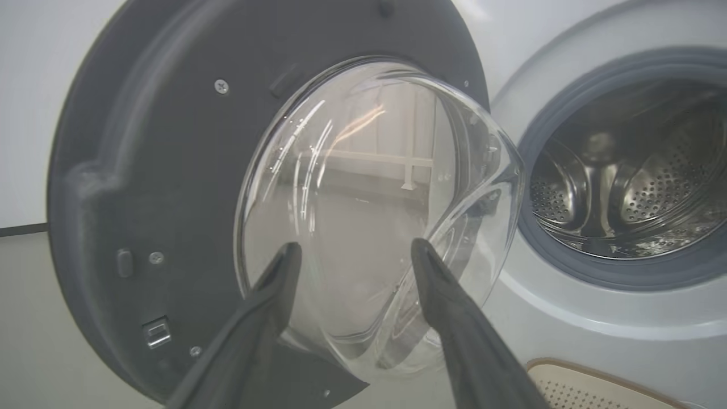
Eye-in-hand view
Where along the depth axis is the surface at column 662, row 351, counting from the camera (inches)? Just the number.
16.0

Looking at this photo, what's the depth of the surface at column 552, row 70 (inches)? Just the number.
14.7

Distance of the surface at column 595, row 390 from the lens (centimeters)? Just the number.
47.3

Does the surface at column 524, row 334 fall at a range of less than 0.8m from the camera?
yep

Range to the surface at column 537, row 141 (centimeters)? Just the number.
41.1

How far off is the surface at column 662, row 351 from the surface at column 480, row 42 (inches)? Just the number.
21.6

